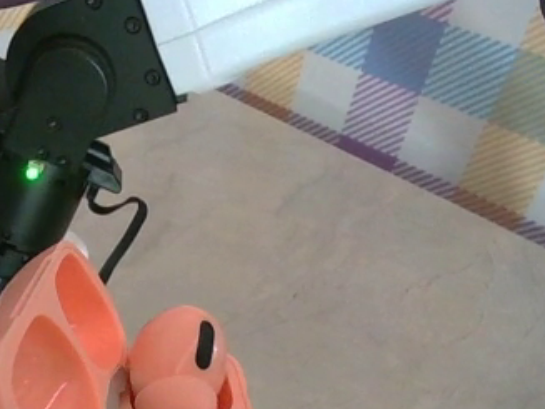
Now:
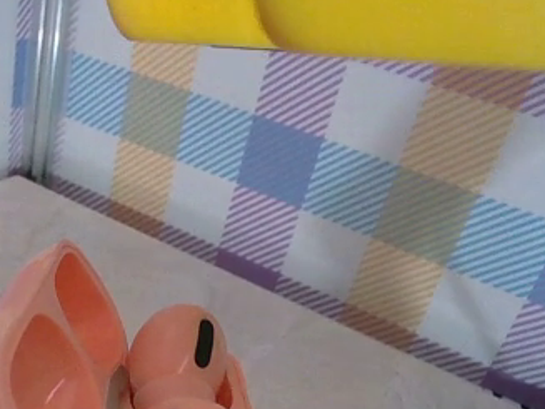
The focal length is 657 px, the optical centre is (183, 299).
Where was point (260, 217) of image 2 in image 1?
[382, 104]
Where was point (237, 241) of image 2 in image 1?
[358, 127]
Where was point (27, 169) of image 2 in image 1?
hidden
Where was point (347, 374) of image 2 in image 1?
[444, 237]
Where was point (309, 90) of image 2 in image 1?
out of view
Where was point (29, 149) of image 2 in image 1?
hidden
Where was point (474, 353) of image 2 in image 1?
out of view
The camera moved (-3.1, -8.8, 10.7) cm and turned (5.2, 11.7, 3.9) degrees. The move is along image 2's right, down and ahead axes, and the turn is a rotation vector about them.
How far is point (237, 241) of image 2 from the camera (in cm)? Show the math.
Same point in image 1: (358, 127)
Lens distortion: small
Corrected for the turn = (358, 127) rotated by (-5.2, -11.7, -3.9) degrees = (209, 187)
Disparity in y = 187 − 241 = -54 px
Pixels from centre = 187 − 299 = -112 px
Depth = (focal length × move down − pixels from centre × move ahead) ÷ disparity = (657 × (-8.8) − (-112) × 10.7) ÷ (-54) = (-5781.6 − (-1198.4)) ÷ (-54) = -4583.2 ÷ (-54) = 84.9 cm
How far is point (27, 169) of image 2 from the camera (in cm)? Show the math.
Same point in image 1: hidden, so can't triangulate
Estimated depth ≈ 92.6 cm
